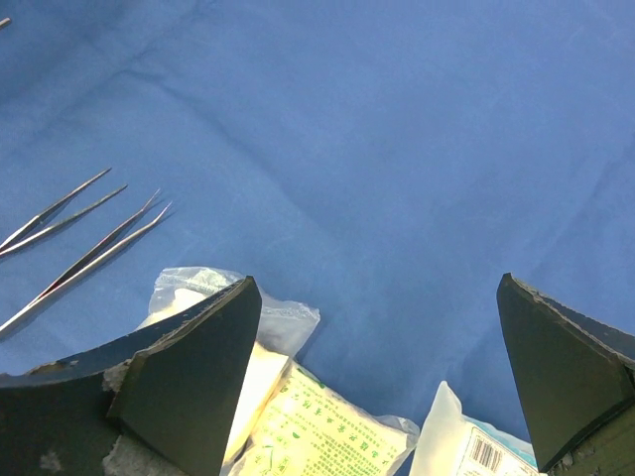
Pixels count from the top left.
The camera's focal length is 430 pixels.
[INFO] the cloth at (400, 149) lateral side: Right
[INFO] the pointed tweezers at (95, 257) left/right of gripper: Left
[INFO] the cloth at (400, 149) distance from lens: 12.8 inches
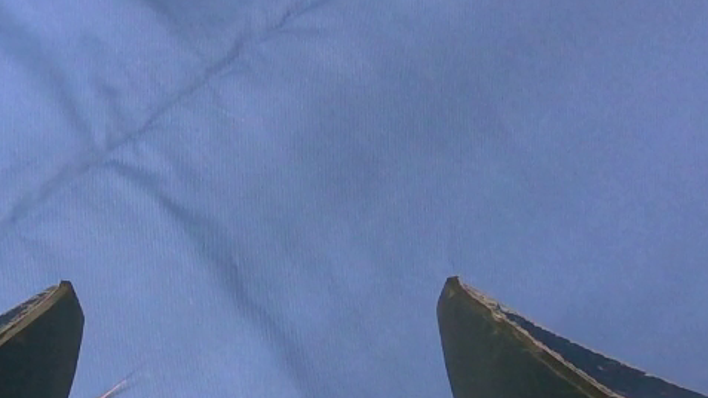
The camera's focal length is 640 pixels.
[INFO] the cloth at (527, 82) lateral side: Right
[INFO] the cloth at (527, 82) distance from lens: 10.4 inches
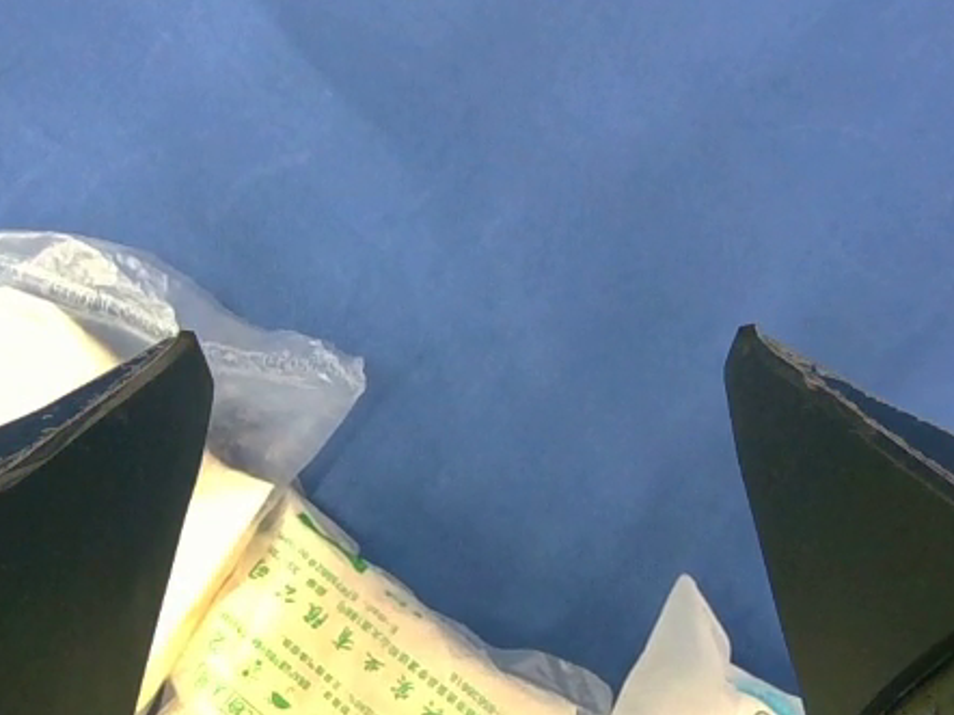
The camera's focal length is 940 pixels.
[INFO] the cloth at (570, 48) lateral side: Right
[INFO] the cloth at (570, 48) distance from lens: 9.7 inches
